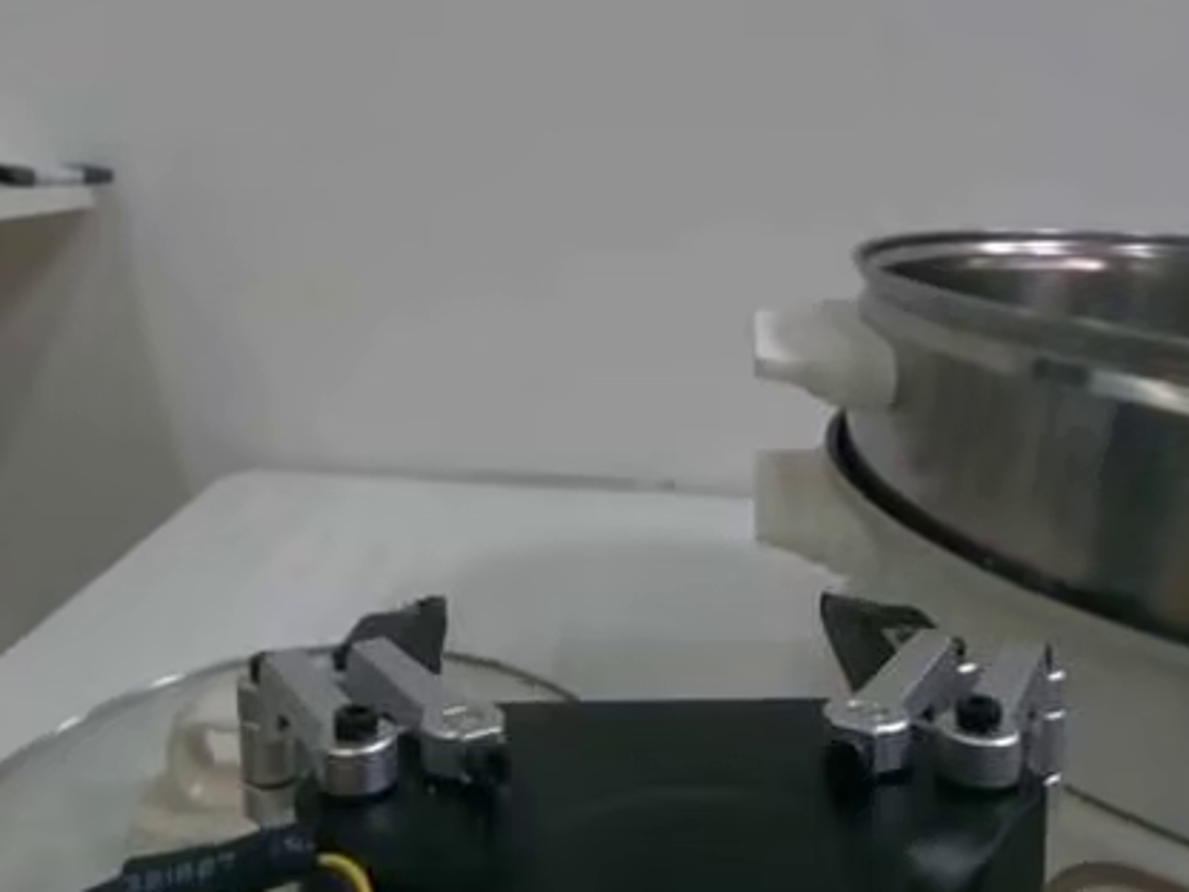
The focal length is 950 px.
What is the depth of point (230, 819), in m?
0.339
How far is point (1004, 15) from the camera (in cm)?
60.7
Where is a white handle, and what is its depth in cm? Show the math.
Position in the image: (818, 347)
Edges: (755, 354), (893, 354)
Size in the image = 893 - 755 = 138 px
Physical size ~ 4.5 cm
Distance from the camera = focal length * physical size / size in the image = 950 * 4.5 / 138 = 31.0 cm
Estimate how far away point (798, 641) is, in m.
0.513
